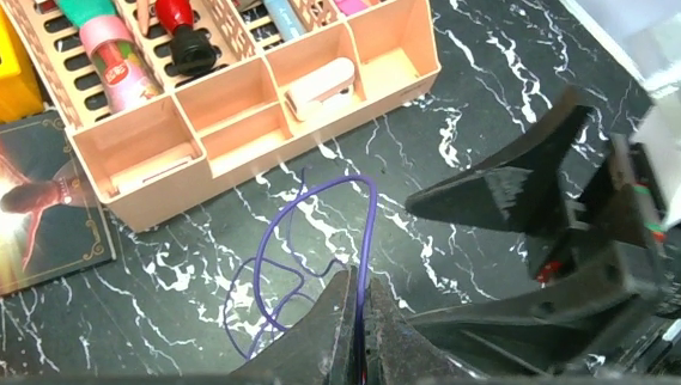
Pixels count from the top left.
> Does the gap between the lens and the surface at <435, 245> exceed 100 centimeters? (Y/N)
N
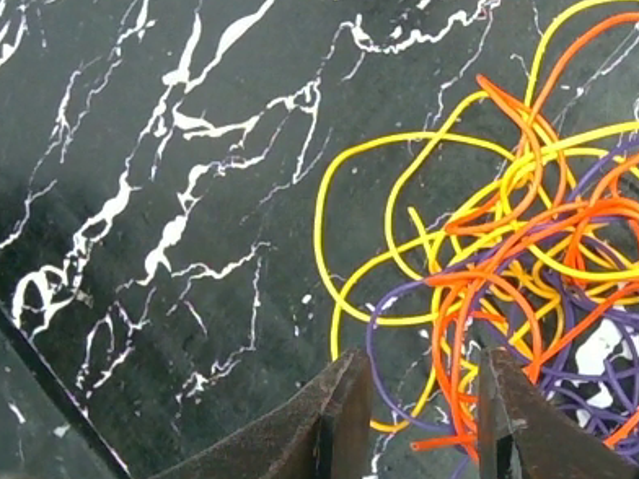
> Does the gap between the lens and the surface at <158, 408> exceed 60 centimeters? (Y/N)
N
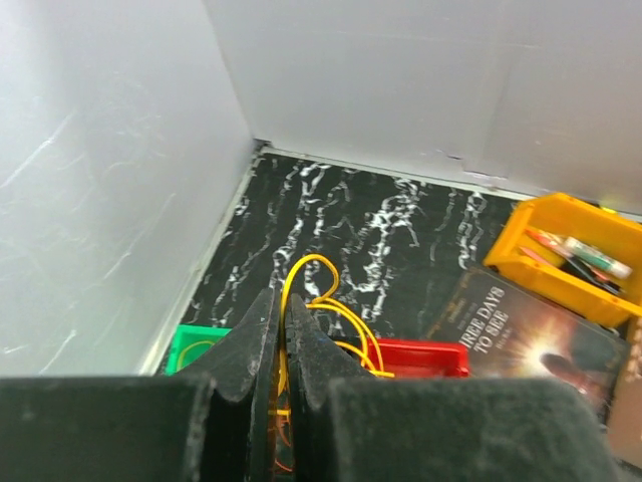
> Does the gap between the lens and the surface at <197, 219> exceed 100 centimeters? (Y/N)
N
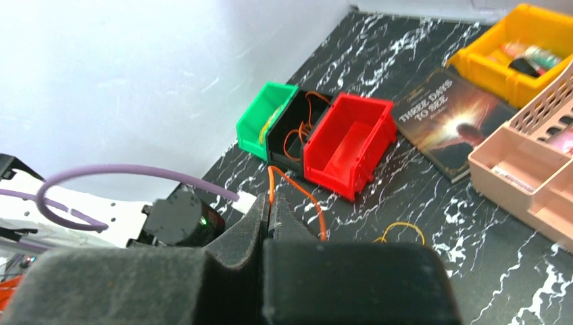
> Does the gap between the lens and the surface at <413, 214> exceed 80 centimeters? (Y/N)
N
